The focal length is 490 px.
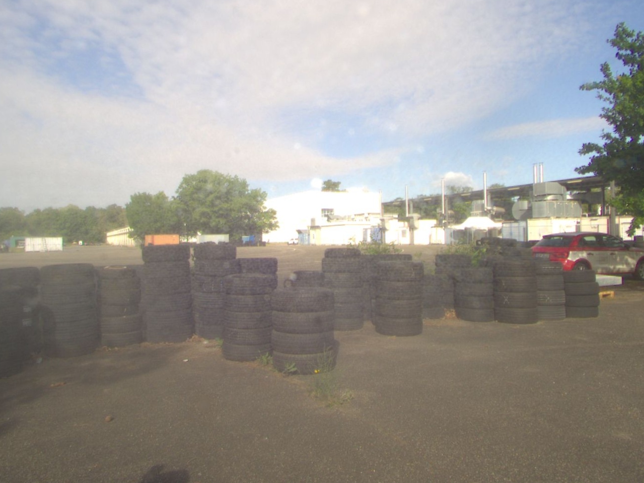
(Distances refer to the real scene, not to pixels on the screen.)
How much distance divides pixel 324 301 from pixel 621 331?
5250mm

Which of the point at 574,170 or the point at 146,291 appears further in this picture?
the point at 574,170

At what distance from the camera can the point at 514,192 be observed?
66.4 m

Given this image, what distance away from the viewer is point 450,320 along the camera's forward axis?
887 centimetres

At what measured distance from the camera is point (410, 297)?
7069 mm

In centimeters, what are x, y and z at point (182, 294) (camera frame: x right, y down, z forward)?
(-193, 71, 665)

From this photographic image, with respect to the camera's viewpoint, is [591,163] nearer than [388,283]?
No

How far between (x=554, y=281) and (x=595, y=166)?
222 inches

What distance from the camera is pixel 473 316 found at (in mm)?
8604

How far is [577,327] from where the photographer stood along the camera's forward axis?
8191 mm

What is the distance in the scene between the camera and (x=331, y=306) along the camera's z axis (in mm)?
5140

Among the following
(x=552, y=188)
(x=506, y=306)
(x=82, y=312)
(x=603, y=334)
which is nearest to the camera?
(x=82, y=312)

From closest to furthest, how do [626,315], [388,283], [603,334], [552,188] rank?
[388,283]
[603,334]
[626,315]
[552,188]

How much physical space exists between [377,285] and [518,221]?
5960cm

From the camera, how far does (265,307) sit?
5.58 metres

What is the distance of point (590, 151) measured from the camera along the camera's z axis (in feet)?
42.1

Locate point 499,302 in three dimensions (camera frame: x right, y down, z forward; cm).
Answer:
(300, 99, 867)

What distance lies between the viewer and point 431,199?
244 feet

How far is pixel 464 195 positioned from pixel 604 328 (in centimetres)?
6241

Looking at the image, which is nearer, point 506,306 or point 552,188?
point 506,306

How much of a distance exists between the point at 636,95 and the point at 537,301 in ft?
15.4

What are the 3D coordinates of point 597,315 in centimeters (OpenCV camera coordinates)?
(476, 124, 901)

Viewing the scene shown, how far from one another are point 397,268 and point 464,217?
237ft
